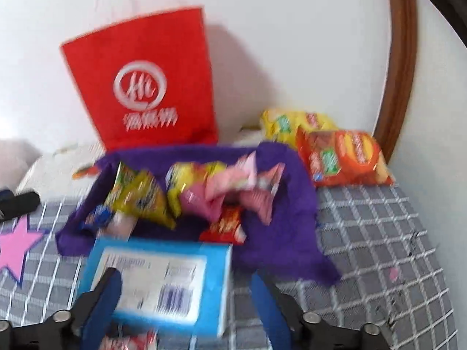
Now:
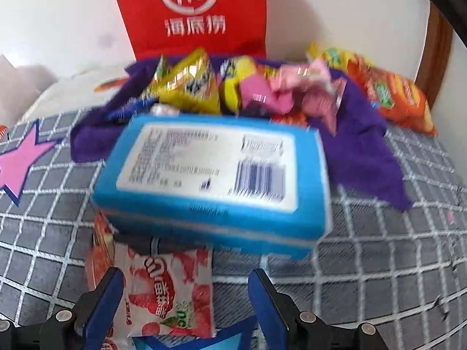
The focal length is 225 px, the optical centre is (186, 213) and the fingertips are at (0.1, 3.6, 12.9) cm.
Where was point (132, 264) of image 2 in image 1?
[104, 343]
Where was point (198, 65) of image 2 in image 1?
[143, 185]
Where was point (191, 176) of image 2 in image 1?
[132, 296]
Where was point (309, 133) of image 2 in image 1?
[221, 251]
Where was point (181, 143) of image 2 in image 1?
[127, 269]
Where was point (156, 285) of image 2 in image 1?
out of view
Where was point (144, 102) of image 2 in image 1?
[109, 210]
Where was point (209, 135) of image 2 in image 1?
[145, 263]
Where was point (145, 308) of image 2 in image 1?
out of view
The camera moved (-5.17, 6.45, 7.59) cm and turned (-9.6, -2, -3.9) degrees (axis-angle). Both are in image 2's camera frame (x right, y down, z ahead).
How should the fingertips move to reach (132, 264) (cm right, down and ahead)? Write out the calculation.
In image 1: (104, 343)
Lens distortion: too large to triangulate
Estimated depth ≈ 14.9 cm
Right of the camera ≈ -3.7 cm
Down from the camera ≈ 3.5 cm
Offset = (right, down, depth) − fingertips = (-3.7, 3.5, 14.9) − (0.1, 3.6, 12.9) = (-3.8, -0.1, 2.0) cm
Between the fingers? no
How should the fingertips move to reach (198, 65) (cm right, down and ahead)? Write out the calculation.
In image 1: (143, 185)
Lens distortion: too large to triangulate
Estimated depth ≈ 18.9 cm
Right of the camera ≈ 1.2 cm
Down from the camera ≈ -14.8 cm
Offset = (right, down, depth) − fingertips = (1.2, -14.8, 18.9) − (0.1, 3.6, 12.9) = (1.1, -18.4, 6.0) cm
Between the fingers? no
